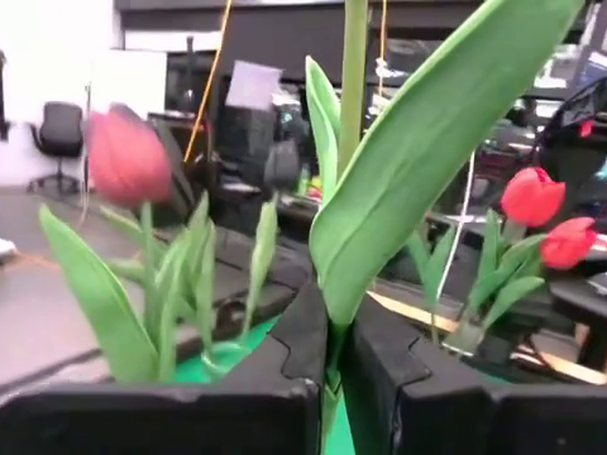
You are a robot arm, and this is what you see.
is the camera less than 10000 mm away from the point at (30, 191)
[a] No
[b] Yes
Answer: b
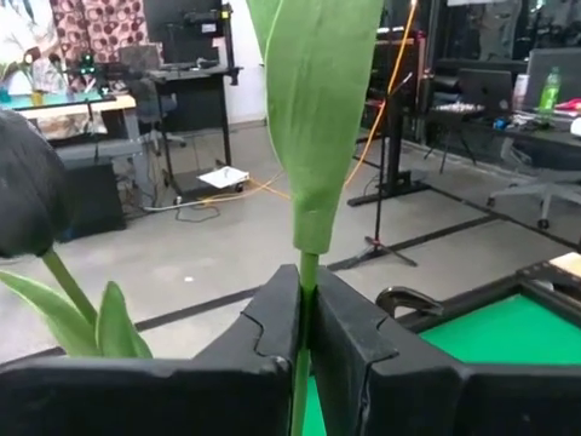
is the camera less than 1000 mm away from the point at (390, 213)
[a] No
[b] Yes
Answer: a
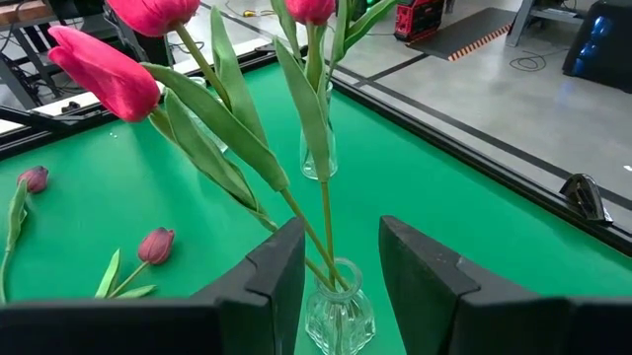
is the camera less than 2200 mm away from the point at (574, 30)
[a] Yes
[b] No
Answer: b
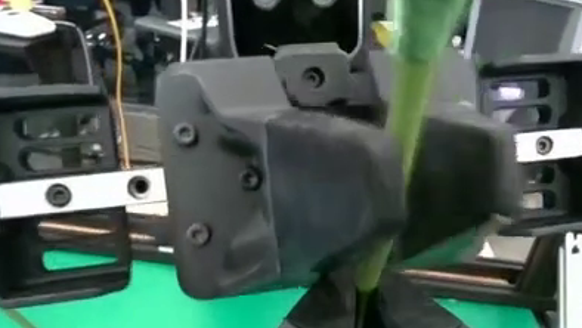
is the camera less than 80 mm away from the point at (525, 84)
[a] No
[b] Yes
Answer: a
